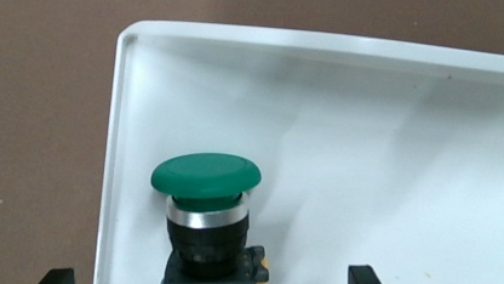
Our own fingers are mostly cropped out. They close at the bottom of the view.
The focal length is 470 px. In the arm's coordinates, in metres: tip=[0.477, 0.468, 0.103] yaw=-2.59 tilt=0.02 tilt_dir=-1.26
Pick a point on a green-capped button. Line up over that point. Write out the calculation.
Green-capped button: at (206, 266)
Where the gripper would land: (211, 276)
Gap right in the image ≈ -0.002 m
Gap up in the image ≈ 0.005 m
Image right, in the arm's axes = (cos(yaw), sin(yaw)) = (cos(-2.59), sin(-2.59)) = (-0.852, -0.524)
Image up, in the arm's axes = (-sin(yaw), cos(yaw)) = (0.524, -0.852)
Move = gap right × image right + gap up × image up = -0.002 × (-0.852, -0.524) + 0.005 × (0.524, -0.852) = (0.004, -0.003) m
Target = tip + move = (0.477, 0.468) + (0.004, -0.003) = (0.481, 0.465) m
Length of the move = √(0.004² + (-0.003)²) = 0.005 m
Lined up to begin with (within 0.02 m)? 0.005 < 0.02, so yes
